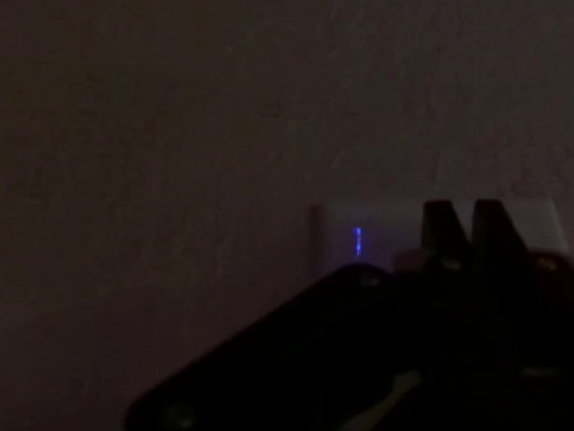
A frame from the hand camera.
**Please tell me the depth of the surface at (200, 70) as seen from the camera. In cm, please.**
24.2

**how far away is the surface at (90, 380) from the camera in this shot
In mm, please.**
182

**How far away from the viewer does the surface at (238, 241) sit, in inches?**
7.9

